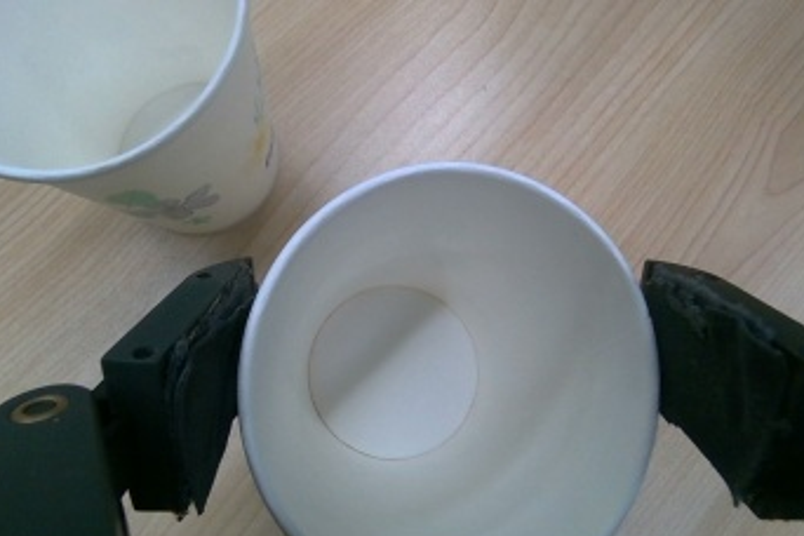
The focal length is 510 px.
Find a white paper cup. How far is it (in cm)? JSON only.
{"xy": [447, 367], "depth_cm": 16.2}
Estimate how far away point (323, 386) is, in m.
0.162
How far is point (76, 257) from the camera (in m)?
0.170
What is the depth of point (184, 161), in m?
0.105
